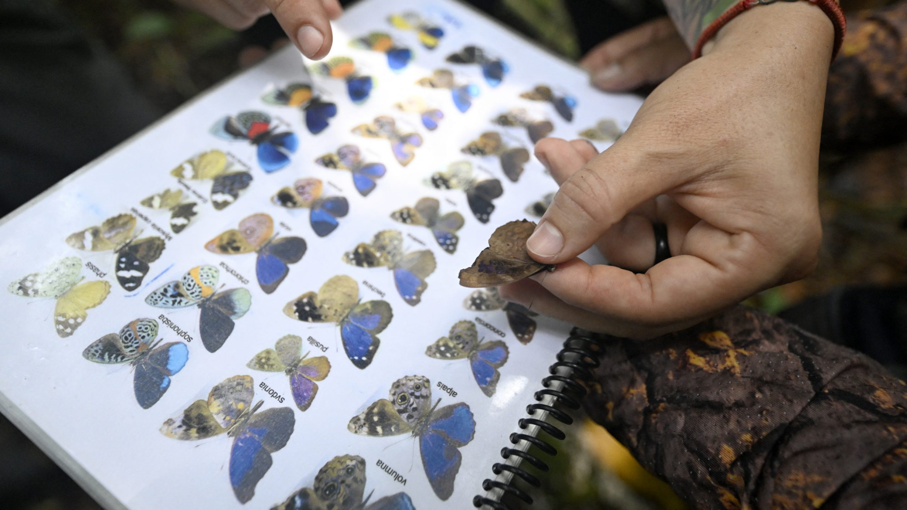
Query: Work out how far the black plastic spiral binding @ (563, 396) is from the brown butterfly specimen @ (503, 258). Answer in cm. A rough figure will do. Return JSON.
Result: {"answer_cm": 5}
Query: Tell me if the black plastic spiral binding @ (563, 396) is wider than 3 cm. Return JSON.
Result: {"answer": false}
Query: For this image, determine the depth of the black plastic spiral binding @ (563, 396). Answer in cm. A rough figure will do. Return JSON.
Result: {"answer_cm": 20}
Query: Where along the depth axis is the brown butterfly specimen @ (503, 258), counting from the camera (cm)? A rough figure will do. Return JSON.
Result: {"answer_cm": 20}
